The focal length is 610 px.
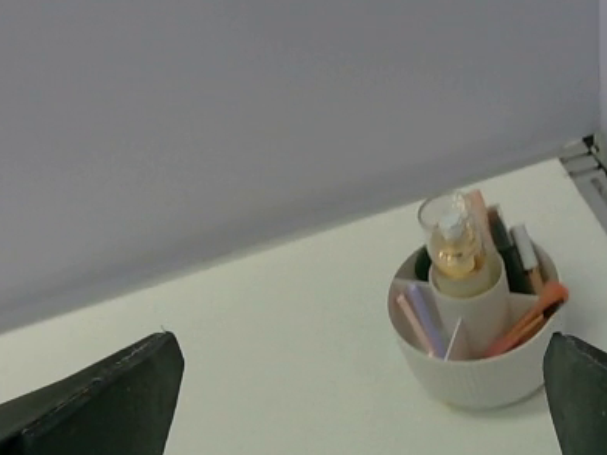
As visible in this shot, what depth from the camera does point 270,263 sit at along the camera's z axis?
75.2 cm

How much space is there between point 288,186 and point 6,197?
32.9 cm

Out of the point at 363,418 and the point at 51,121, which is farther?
the point at 51,121

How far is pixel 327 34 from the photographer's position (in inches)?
25.04

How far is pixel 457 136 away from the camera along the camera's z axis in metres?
0.727

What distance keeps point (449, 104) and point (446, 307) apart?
11.88 inches

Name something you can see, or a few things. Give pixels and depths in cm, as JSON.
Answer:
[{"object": "pinkish-orange stick", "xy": [527, 319], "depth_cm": 46.6}, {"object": "lilac stick", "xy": [428, 322], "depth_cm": 50.9}]

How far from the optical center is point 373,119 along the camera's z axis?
0.706m

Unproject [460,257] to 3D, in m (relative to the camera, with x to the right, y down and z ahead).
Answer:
(0.117, 0.023, 0.447)

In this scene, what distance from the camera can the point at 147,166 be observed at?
729mm

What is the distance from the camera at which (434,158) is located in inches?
29.35

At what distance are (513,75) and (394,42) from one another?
5.74 inches

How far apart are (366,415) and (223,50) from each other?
0.391m

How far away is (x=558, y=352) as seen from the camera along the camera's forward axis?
13.2 cm

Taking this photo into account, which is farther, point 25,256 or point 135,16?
point 25,256

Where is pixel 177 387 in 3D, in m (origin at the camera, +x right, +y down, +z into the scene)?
(-0.031, 0.039, 0.151)

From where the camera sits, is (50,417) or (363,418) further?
(363,418)

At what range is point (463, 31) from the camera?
0.641 metres
